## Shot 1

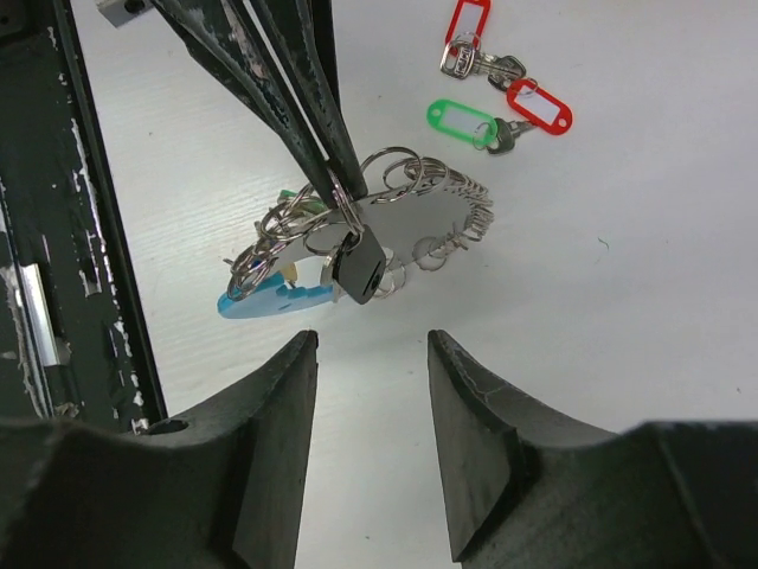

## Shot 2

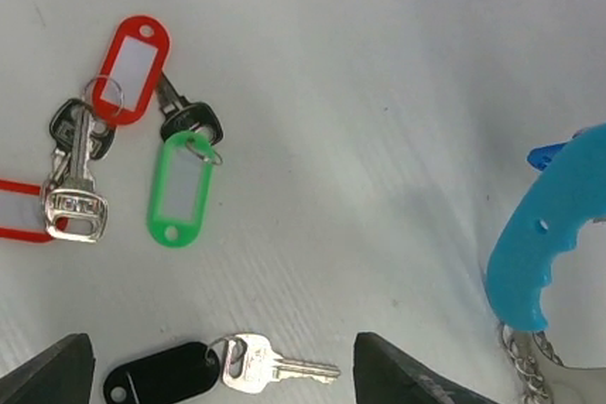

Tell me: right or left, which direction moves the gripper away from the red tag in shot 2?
right
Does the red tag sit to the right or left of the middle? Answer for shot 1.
right
